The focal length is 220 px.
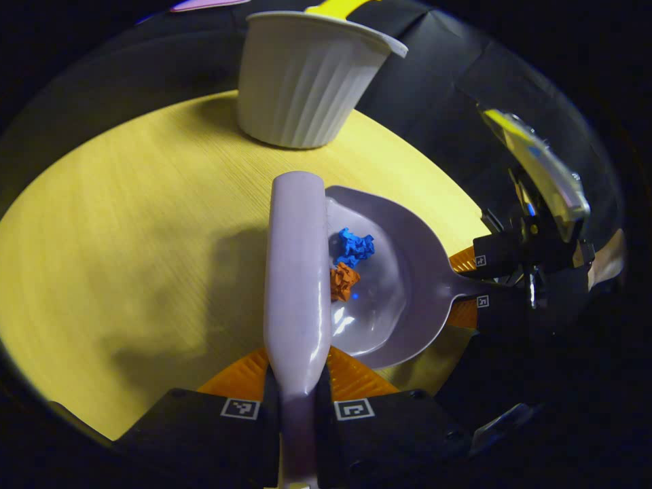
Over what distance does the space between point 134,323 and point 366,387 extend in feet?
0.72

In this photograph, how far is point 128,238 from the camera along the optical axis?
16.6 cm

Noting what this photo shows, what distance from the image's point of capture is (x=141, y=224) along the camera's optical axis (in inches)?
7.05

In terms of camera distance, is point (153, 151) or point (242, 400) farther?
point (153, 151)

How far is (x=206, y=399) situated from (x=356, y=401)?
0.06 metres

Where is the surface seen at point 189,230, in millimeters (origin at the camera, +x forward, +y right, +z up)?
(199, -147, 18)

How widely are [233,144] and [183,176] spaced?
10.1 centimetres

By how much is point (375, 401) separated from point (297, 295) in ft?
0.24

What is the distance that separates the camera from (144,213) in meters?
0.18

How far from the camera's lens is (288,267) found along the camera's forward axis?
0.11 meters

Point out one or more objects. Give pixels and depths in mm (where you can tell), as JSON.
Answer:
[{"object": "round yellow table", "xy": [132, 238], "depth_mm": 169}, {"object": "white ribbed garbage bin", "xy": [305, 82]}, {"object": "small lilac broom", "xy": [296, 272], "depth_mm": 114}, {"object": "dustpan", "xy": [397, 285]}]

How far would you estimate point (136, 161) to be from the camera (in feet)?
0.67

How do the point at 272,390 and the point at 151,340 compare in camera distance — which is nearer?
the point at 272,390

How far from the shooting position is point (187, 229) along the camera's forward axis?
0.20 metres

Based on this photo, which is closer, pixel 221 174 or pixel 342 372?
pixel 342 372

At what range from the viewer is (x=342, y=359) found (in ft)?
0.37

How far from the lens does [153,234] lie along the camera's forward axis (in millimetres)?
181

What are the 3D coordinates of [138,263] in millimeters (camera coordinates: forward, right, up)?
(163, -196, -23)
